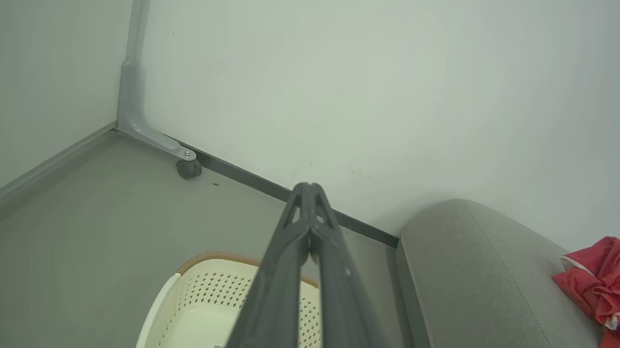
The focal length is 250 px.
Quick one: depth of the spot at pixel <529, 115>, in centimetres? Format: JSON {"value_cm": 61.4}
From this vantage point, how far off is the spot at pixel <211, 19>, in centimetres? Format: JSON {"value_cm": 54.6}
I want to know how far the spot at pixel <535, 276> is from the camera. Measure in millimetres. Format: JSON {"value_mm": 492}
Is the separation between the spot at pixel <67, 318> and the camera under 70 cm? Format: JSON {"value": true}
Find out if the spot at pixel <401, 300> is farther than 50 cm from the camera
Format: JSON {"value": true}
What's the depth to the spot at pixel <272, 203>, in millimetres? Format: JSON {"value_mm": 801}
